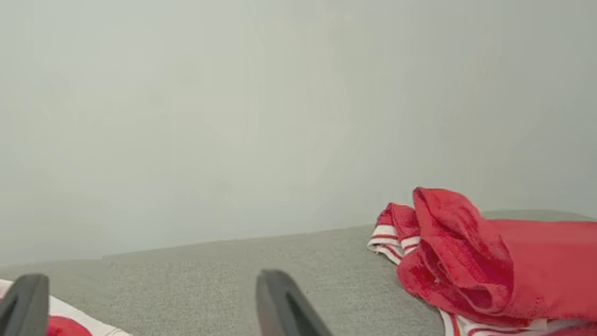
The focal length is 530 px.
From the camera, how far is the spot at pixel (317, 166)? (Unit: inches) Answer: 25.4 in
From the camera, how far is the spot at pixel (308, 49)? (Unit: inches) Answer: 24.1 in
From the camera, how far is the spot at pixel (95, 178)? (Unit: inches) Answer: 23.5 in
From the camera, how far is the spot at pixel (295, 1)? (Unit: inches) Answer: 23.6 in
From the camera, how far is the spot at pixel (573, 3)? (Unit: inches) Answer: 25.8 in
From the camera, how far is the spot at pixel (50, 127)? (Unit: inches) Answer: 22.6 in
